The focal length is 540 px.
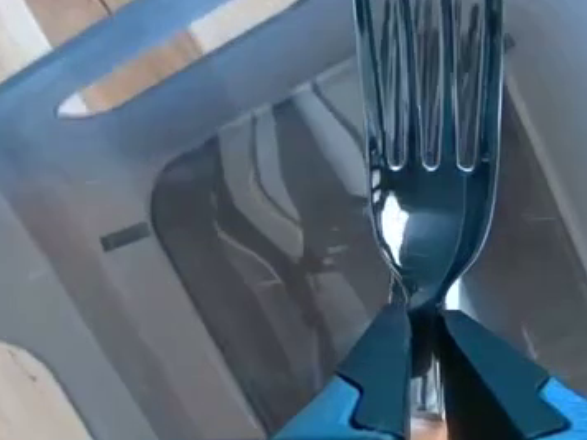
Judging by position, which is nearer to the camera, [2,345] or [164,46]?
[164,46]

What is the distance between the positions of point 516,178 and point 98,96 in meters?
0.13

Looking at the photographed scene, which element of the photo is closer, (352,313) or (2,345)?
(352,313)

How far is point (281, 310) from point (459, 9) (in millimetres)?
110

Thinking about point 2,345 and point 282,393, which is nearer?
point 282,393

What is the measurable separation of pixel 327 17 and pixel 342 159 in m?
0.04

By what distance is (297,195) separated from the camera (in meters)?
0.17

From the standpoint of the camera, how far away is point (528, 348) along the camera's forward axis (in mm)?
158

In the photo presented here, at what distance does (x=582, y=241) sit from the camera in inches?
5.88

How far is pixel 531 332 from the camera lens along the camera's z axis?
6.19 inches

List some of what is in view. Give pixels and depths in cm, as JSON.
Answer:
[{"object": "orange-handled fork", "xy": [419, 188], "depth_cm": 11.1}, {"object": "tines", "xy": [422, 55], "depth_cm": 10.9}]

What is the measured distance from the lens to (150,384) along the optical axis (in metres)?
0.20

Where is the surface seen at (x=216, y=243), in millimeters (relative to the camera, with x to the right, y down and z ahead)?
(-24, 8, 180)

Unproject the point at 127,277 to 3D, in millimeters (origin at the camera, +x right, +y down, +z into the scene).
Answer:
(-54, 20, 192)

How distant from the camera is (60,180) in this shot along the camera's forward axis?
18.6 cm

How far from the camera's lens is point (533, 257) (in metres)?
0.15

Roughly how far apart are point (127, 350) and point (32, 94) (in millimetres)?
89

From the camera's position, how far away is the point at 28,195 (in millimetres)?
191
